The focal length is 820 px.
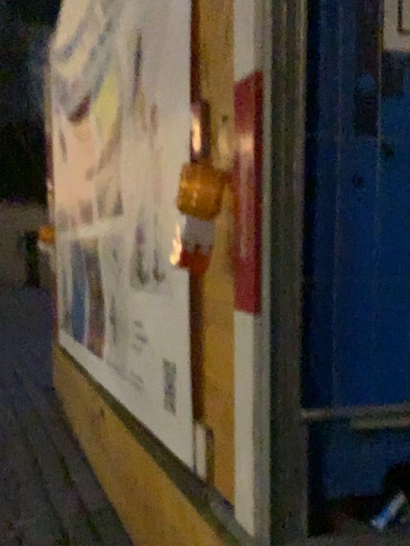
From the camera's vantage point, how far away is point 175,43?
246cm

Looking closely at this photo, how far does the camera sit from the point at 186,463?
2.27 metres

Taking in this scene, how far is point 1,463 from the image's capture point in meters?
4.45

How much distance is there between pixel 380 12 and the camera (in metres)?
1.85

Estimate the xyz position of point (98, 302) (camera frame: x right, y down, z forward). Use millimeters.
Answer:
(-506, 140, 3947)

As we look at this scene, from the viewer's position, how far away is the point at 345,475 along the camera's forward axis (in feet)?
6.29

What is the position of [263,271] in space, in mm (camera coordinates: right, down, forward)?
(126, -4, 1752)

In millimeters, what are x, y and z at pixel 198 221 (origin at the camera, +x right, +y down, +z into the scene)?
(-15, -124, 2003)

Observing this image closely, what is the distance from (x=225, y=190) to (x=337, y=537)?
836 mm

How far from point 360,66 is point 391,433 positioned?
0.85 metres

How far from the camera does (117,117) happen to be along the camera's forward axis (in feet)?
11.1

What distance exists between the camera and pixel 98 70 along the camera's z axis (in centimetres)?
390

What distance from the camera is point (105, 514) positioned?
3.48 metres

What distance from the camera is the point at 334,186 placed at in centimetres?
184

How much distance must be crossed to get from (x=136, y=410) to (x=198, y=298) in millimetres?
903

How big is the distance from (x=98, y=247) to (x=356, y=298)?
7.34 ft
